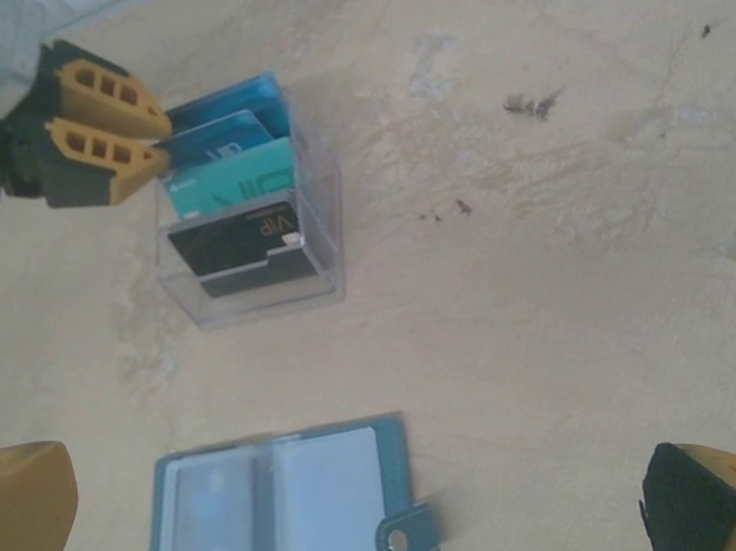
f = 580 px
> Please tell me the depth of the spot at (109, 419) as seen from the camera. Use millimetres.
384 mm
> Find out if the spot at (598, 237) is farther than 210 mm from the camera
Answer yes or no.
yes
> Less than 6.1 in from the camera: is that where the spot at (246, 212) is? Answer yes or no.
no
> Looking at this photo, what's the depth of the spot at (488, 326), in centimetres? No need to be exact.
30 cm
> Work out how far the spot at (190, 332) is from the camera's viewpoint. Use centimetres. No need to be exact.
38 cm
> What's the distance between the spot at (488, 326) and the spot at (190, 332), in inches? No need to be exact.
8 in
